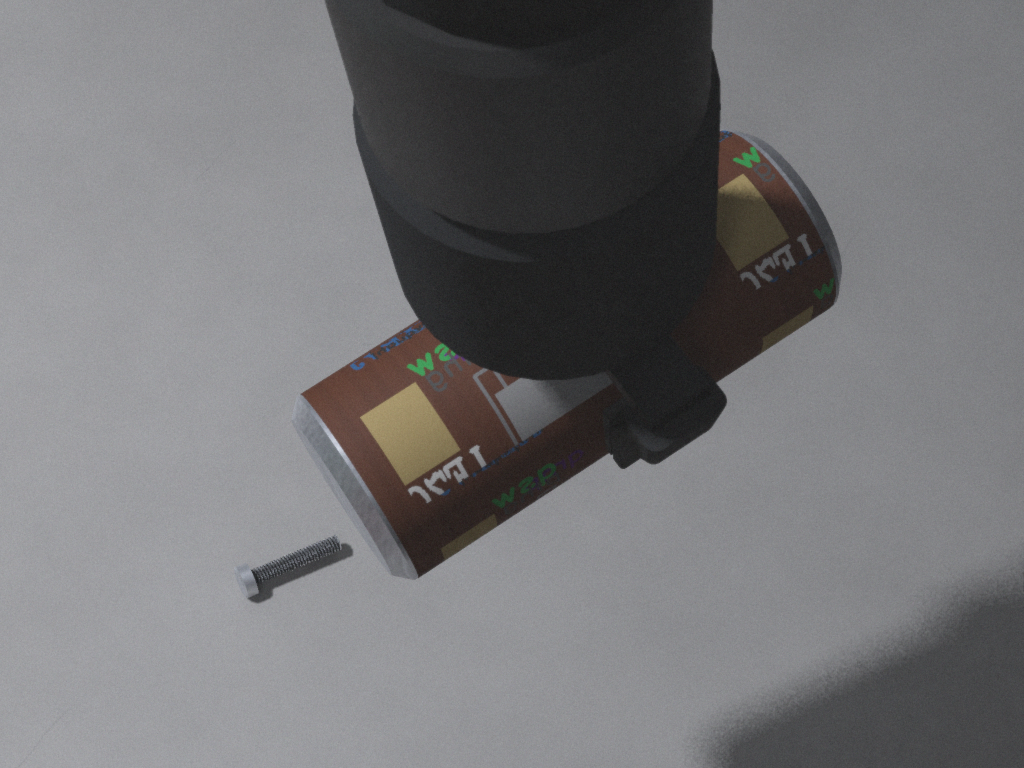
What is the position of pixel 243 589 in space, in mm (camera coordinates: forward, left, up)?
(629, 91, -69)

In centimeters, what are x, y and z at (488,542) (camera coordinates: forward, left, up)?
(65.2, 0.8, -5.6)

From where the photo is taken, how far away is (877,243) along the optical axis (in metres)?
0.74

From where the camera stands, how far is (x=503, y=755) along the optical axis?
23.91 inches

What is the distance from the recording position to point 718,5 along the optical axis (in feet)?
2.66

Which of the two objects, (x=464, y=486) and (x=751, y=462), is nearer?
(x=464, y=486)

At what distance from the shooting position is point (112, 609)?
629 mm

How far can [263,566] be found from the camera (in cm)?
63.3

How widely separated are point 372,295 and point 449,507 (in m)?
0.29

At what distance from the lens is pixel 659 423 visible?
1.291 ft

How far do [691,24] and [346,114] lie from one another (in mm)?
471

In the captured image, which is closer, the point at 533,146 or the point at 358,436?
the point at 533,146

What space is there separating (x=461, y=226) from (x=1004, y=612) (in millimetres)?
371

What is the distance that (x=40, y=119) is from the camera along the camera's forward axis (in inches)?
29.62

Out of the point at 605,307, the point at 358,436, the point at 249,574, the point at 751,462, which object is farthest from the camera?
the point at 751,462

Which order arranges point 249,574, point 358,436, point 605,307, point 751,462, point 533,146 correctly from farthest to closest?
point 751,462 → point 249,574 → point 358,436 → point 605,307 → point 533,146

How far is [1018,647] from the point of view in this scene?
641mm

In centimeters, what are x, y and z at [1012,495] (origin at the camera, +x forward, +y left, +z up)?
(67.6, -18.2, -4.0)

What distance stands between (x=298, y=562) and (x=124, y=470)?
7.5 centimetres

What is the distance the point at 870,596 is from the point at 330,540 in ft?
0.62

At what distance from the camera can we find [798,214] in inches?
17.57

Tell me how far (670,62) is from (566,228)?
4.2 centimetres

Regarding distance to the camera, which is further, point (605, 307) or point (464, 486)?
point (464, 486)
